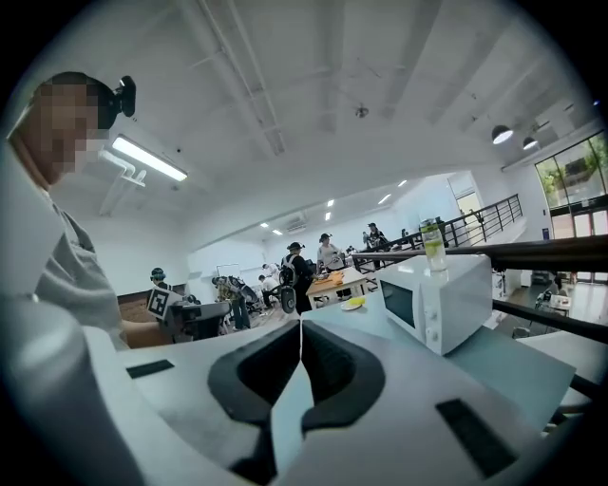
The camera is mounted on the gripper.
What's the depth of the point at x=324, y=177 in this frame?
about 2606 mm
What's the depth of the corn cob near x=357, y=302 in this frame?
about 937 mm
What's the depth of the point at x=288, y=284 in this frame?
about 2381 mm
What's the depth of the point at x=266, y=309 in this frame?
about 4062 mm
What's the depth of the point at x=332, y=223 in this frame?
about 5676 mm
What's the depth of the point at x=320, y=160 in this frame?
about 2615 mm
